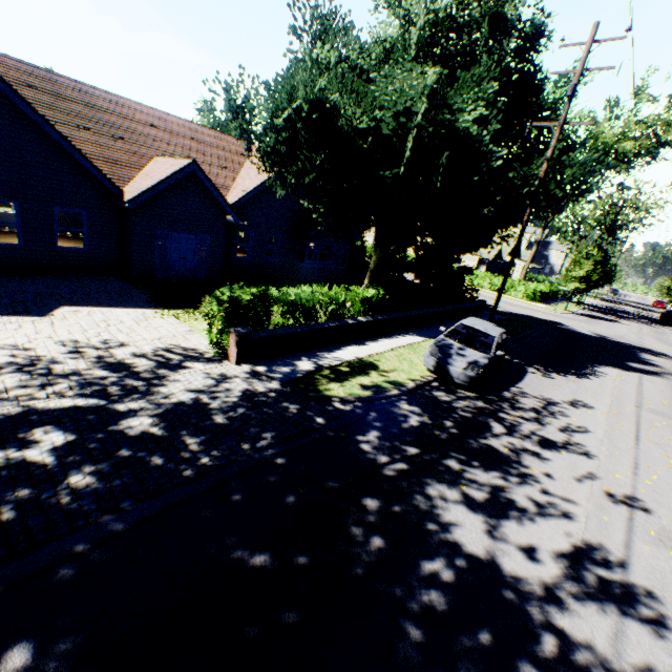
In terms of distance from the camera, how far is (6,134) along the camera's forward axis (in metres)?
11.3

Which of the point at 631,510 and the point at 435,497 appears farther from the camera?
the point at 631,510

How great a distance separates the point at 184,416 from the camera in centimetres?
646

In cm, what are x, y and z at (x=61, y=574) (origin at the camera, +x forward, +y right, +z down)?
(362, -296, 257)

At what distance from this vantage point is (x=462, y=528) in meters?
5.28

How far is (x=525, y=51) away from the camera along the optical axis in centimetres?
1302

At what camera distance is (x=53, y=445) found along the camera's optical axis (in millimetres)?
5188

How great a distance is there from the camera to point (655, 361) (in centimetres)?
1970

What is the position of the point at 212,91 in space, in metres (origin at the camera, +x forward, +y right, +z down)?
(11.68, -4.29, -8.49)

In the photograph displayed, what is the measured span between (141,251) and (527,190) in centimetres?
1688

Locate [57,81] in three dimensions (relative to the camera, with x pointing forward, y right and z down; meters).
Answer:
(14.88, -12.34, -11.27)

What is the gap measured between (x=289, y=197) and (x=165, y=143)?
6883 millimetres

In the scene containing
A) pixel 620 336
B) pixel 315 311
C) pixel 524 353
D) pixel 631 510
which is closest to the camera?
pixel 631 510

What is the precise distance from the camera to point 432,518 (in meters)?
5.36

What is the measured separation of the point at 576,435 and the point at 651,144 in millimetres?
39552

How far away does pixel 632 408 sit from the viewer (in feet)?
38.4

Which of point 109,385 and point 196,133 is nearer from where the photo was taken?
point 109,385

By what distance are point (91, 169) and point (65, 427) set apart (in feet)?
38.8

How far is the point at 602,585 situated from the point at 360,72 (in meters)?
18.2

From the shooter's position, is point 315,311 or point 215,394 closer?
point 215,394

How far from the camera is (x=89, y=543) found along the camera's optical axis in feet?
13.0

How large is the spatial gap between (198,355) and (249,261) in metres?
12.0

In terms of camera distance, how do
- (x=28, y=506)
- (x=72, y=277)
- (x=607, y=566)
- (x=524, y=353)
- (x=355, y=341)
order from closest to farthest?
(x=28, y=506), (x=607, y=566), (x=355, y=341), (x=72, y=277), (x=524, y=353)
